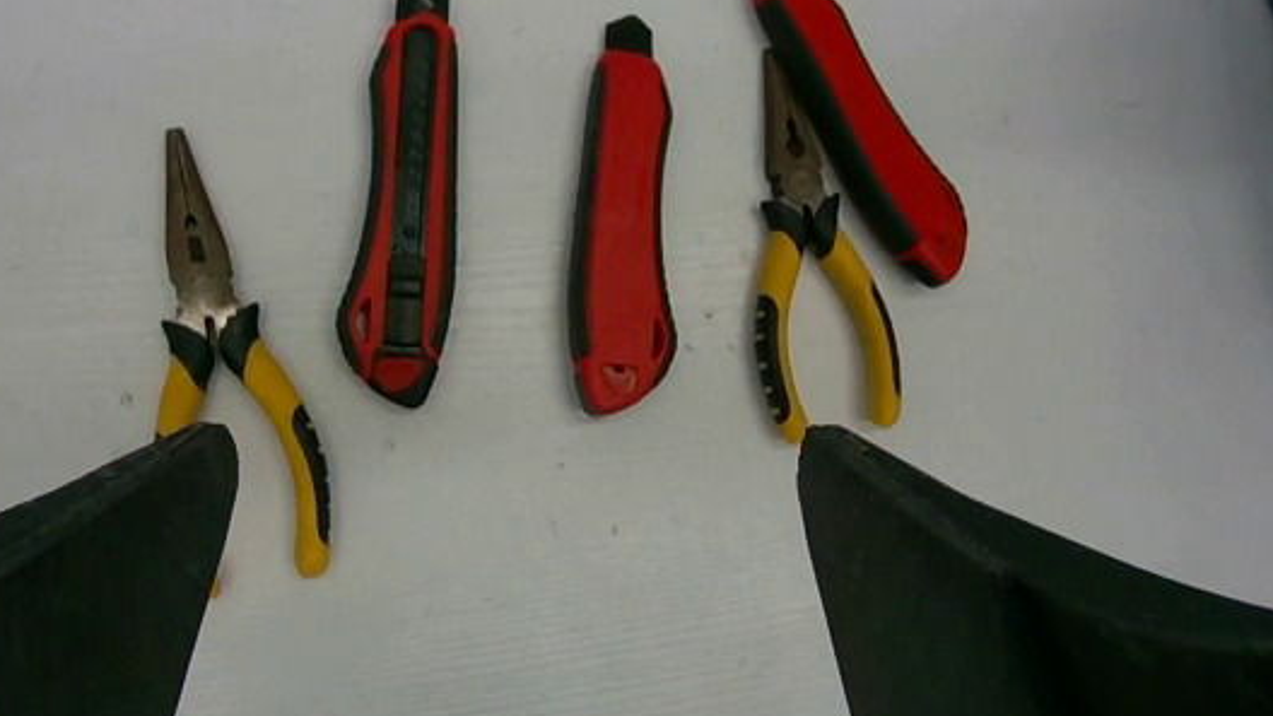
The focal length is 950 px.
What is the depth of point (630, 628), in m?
0.353
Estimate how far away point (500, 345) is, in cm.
35.4
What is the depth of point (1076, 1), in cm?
42.8
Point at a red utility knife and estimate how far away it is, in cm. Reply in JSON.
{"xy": [618, 290], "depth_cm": 34.5}
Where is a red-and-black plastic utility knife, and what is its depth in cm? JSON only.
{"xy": [391, 321], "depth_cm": 32.8}
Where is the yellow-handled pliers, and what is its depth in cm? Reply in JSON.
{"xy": [804, 208], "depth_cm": 37.5}
